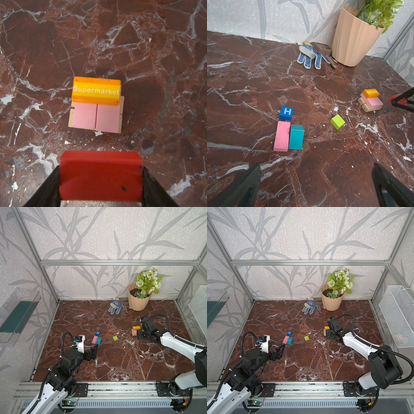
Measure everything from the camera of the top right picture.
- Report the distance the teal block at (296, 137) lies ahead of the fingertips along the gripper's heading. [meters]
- approximately 0.138 m
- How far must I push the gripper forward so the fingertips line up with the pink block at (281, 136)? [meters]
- approximately 0.135 m
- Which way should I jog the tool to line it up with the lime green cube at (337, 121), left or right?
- right
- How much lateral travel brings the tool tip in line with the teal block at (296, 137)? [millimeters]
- 42 mm left
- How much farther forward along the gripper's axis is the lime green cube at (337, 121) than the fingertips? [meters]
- approximately 0.205 m
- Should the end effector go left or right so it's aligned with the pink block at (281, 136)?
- left
